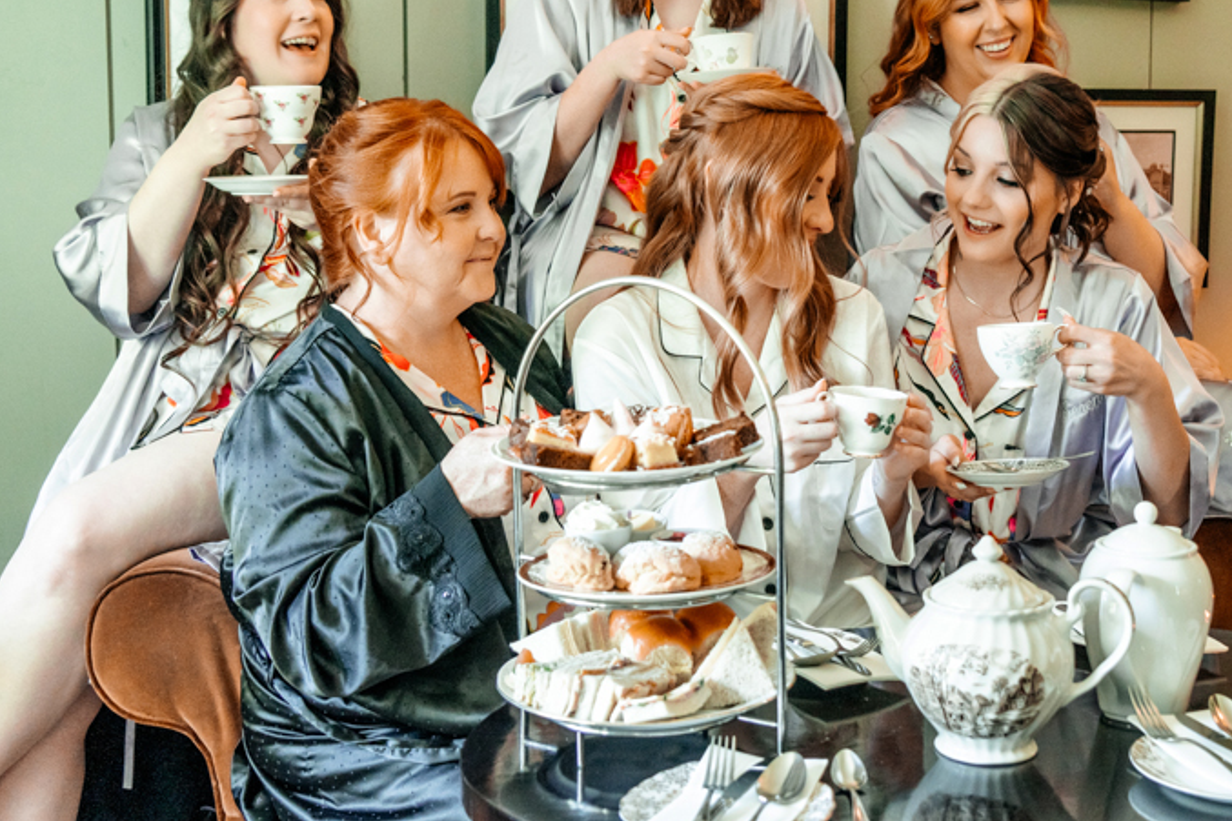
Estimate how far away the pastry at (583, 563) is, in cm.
130.4
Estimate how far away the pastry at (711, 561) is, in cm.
135.4
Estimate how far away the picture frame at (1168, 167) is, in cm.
337.3
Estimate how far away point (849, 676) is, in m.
1.584
